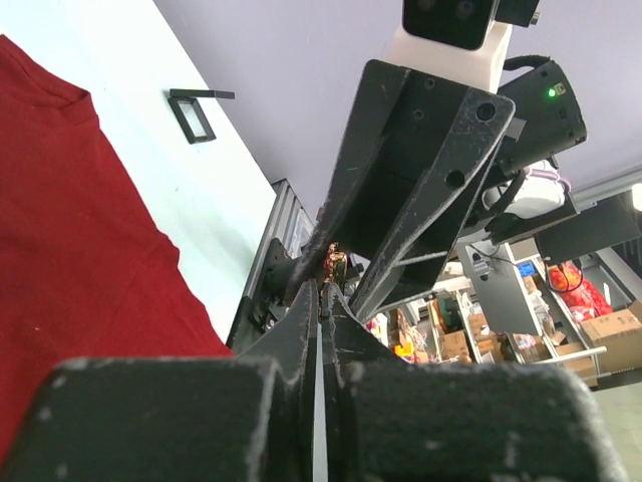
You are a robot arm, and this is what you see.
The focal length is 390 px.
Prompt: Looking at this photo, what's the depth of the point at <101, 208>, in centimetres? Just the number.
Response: 37.1

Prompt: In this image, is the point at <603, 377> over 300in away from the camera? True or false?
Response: false

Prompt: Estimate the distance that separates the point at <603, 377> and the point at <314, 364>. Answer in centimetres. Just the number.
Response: 434.3

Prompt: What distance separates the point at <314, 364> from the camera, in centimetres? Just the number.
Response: 8.1

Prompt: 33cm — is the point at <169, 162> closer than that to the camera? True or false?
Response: false

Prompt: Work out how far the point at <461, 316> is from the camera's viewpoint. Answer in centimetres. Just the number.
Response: 444.7

